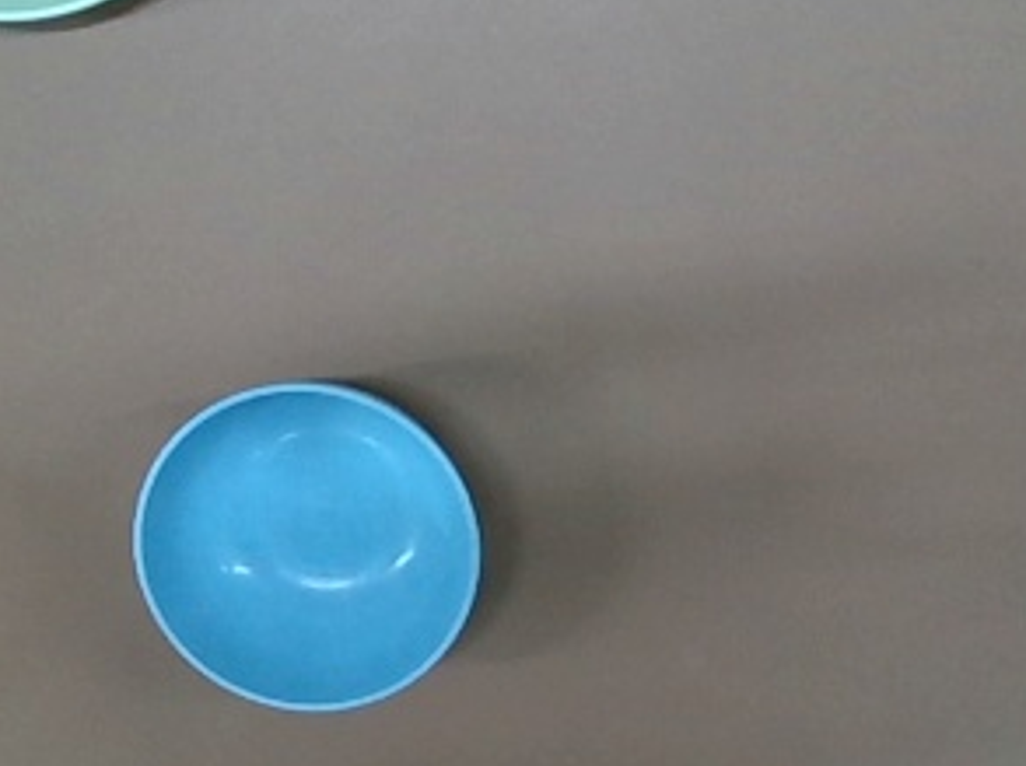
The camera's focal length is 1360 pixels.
If the camera were level and pointing due north, would the blue bowl at (306, 536) be toward the west or east?

West.

Would the horizontal pixel coordinate of the centre be smaller than that of the blue bowl at (306, 536)?

No.

